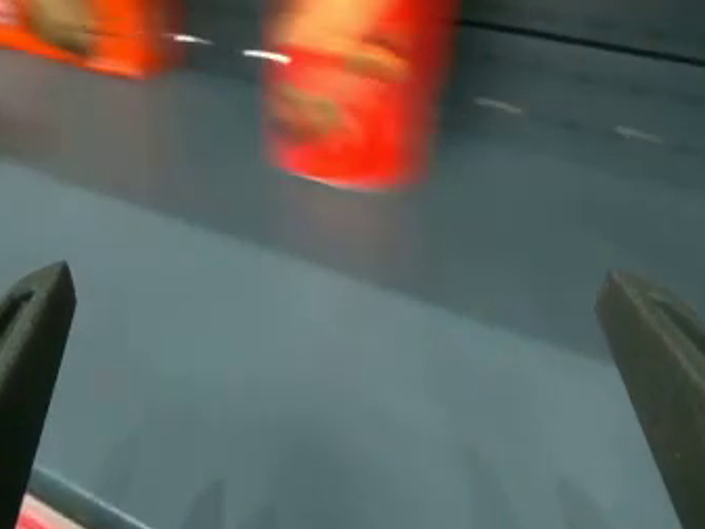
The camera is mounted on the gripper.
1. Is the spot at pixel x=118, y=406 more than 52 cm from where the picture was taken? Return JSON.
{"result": false}
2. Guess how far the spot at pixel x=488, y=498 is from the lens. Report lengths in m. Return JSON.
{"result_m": 0.212}
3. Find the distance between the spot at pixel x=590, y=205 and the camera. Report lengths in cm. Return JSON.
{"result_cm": 36.3}
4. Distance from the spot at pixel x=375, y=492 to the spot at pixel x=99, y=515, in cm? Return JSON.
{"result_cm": 8.4}
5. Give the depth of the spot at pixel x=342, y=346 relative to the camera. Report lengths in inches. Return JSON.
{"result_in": 10.2}
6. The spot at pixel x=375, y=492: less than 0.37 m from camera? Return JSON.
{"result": true}
